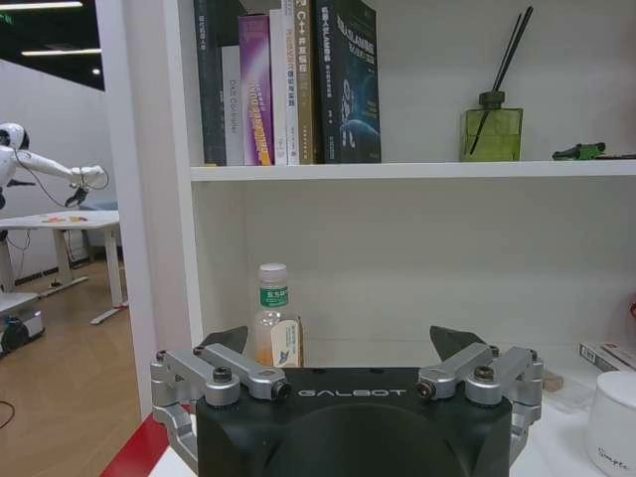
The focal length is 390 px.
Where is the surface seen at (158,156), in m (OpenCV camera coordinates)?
(-0.317, -0.172, 0.759)

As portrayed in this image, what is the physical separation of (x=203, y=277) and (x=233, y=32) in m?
0.369

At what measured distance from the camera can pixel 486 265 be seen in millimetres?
734

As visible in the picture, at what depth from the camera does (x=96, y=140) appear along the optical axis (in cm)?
491.6

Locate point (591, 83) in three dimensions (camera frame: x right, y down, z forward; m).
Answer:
(0.459, -0.273, 0.656)

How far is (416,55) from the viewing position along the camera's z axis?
2.201ft

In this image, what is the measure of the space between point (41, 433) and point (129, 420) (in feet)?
1.171

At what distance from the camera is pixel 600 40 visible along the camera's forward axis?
25.29 inches

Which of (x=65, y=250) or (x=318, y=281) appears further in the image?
(x=65, y=250)

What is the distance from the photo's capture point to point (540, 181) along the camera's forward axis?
0.516 m

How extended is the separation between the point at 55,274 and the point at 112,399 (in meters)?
3.138

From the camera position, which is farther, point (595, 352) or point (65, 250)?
point (65, 250)

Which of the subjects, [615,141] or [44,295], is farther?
[44,295]

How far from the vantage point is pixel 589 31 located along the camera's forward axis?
2.104 ft

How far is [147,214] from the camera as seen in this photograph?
0.784m

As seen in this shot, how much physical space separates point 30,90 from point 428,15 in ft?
15.783

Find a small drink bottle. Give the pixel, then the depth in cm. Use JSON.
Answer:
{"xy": [272, 318], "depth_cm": 55.6}

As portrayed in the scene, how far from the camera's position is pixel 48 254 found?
4.325 m
